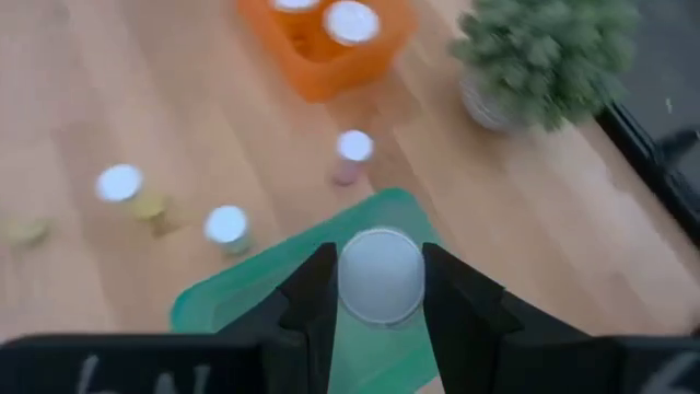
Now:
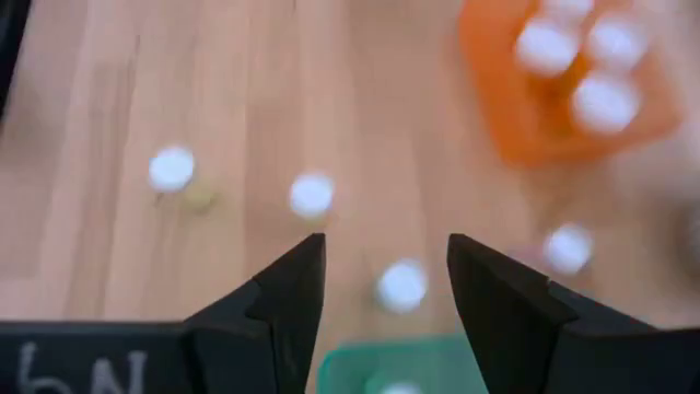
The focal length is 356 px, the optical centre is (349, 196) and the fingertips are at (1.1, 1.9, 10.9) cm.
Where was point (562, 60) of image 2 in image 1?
out of view
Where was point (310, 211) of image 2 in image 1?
[121, 196]
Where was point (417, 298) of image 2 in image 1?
[242, 230]
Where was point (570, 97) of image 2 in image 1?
[327, 24]
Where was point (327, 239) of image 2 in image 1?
[168, 217]
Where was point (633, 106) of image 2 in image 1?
[375, 15]
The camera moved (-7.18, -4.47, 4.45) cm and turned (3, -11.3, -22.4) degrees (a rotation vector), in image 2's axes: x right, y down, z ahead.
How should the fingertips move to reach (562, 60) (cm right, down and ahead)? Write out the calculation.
Match in image 1: out of view, so can't triangulate
Depth ≈ 26.8 cm
Right of the camera ≈ 16.3 cm
Down from the camera ≈ -10.4 cm
Offset = (right, down, depth) - fingertips = (16.3, -10.4, 26.8) - (1.1, 1.9, 10.9) = (15.2, -12.3, 15.9) cm
Is that point where the fingertips would close? no
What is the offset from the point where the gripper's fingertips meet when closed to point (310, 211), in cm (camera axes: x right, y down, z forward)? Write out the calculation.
Match in image 1: (121, 196)
Lens distortion: small
With the camera's turn undone = (121, 196) rotated by (-3, 11.3, 22.4) degrees = (221, 148)
Shift in x = 221 - 310 = -89 px
Pixels from centre = 221 - 349 = -128 px
Depth = (focal length * move right - pixels from centre * move ahead) / shift = (356 * (-7.18) - (-128) * 4.45) / (-89) = (-2556.08 - (-569.6)) / (-89) = -1986.48 / (-89) = 22.3 cm
Right of the camera = (x - centre x) * depth / focal length = (310 - 349) * 22.3 / 356 = -2.4 cm
Down from the camera = (y - centre y) * depth / focal length = (211 - 196) * 22.3 / 356 = 0.9 cm
Offset = (right, down, depth) - fingertips = (-2.4, 0.9, 22.3) - (1.1, 1.9, 10.9) = (-3.5, -1.0, 11.4) cm
Is that point where the fingertips would close? no
